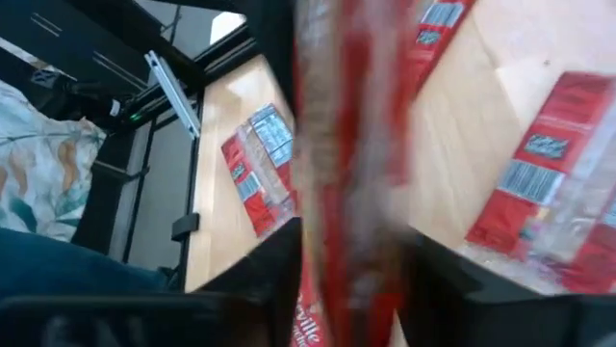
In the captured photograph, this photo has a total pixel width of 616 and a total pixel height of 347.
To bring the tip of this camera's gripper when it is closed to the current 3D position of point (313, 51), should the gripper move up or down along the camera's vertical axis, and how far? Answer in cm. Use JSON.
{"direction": "up", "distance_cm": 4.8}

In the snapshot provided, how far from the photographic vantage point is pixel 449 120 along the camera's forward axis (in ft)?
0.98

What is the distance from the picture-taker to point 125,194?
7.215 feet

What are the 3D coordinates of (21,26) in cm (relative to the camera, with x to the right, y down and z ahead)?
(-182.3, -94.5, 196.2)

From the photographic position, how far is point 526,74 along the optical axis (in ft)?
0.91

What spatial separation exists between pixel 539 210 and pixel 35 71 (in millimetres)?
765

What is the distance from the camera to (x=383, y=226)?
7.6 centimetres

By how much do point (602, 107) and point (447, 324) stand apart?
26.3 cm

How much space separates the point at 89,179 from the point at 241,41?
2016 mm

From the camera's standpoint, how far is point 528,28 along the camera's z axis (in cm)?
29.0

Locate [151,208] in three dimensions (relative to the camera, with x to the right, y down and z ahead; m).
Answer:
(-1.027, 0.215, 2.022)

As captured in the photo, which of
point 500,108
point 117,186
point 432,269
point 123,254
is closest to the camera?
point 432,269

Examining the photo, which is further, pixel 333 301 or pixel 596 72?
pixel 596 72

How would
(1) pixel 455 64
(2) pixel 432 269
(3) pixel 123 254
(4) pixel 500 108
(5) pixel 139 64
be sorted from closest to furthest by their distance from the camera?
(2) pixel 432 269
(4) pixel 500 108
(1) pixel 455 64
(3) pixel 123 254
(5) pixel 139 64

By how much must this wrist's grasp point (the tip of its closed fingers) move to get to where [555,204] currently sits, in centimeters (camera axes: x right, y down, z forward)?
(16.7, 0.2, 11.2)

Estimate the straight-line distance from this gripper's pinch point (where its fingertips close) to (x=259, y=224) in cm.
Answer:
27.2

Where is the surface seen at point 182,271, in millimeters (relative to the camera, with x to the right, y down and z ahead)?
(-174, 131, 425)

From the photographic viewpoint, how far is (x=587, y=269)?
0.20 m

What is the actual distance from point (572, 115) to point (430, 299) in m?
0.25

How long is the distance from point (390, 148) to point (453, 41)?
31.9 centimetres

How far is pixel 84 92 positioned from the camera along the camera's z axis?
0.59 m

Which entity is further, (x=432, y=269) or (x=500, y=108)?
(x=500, y=108)

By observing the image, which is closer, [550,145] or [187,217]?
[550,145]

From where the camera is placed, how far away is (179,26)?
2802 millimetres

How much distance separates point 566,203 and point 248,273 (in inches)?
9.75

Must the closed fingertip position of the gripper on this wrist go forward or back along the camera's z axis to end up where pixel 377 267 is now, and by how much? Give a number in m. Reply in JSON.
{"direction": "back", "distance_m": 0.032}

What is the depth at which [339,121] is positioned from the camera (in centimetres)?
7.3
